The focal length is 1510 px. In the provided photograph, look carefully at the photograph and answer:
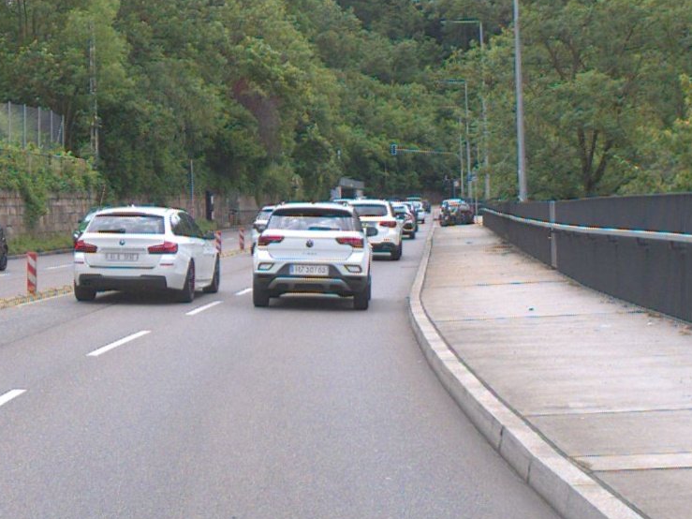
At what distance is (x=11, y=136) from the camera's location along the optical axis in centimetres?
5670

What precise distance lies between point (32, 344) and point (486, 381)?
631 centimetres

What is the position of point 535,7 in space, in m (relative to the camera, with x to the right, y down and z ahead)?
(6.18, -7.97, 50.93)

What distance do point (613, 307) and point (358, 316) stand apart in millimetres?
4307

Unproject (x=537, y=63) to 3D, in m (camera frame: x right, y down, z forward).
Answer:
(6.26, -6.22, 51.08)

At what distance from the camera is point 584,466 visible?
8.30 meters

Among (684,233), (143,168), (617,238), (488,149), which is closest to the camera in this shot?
(684,233)

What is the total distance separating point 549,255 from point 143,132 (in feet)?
108

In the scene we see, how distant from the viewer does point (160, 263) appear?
22441 mm

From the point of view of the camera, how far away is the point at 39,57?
2439 inches

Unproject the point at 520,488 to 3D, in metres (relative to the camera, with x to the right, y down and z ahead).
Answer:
(0.94, 1.19, 8.55)

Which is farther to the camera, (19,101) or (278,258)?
(19,101)

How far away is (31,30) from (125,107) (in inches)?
231

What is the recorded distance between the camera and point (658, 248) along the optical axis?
17806 mm

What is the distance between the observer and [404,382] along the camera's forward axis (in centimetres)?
1346

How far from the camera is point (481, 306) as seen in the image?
2027cm

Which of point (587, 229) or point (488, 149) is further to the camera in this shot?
point (488, 149)

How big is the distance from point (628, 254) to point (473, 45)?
40516 mm

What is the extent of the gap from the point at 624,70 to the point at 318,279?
2672cm

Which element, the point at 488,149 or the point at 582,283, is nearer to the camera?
the point at 582,283

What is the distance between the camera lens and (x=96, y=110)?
2481 inches

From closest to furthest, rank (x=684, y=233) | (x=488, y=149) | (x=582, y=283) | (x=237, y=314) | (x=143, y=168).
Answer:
(x=684, y=233) → (x=237, y=314) → (x=582, y=283) → (x=488, y=149) → (x=143, y=168)

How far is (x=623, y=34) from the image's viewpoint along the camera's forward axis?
1827 inches
